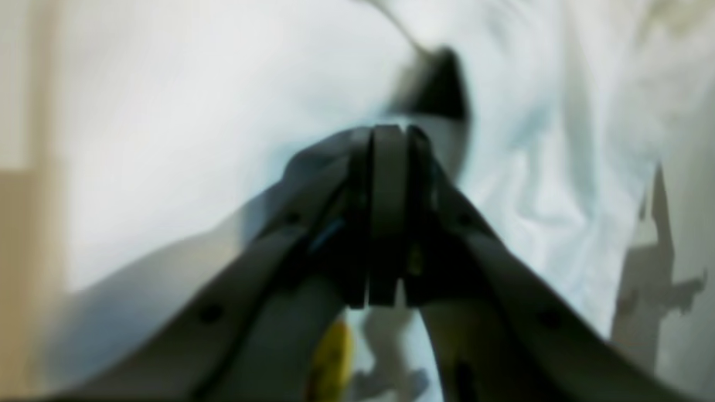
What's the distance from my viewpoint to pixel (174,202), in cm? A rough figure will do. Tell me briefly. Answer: The camera is separated from pixel (174,202) by 12 centimeters.
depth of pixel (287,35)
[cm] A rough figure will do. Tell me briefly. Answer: Pixel (287,35) appears at a camera distance of 13 centimeters.
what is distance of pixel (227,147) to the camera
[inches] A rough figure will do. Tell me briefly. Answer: Pixel (227,147) is at a depth of 5 inches.
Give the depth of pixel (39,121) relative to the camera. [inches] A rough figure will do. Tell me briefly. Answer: The distance from the camera to pixel (39,121) is 4 inches.
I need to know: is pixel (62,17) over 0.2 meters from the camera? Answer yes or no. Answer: No
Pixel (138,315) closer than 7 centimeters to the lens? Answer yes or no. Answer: No
